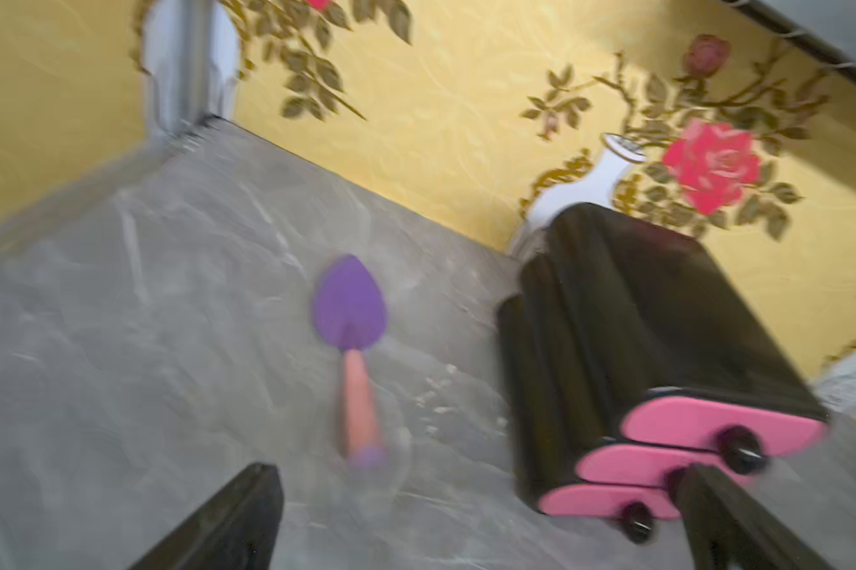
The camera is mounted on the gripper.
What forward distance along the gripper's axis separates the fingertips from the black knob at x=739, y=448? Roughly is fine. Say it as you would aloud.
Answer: Five inches
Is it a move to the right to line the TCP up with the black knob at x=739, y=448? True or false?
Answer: True
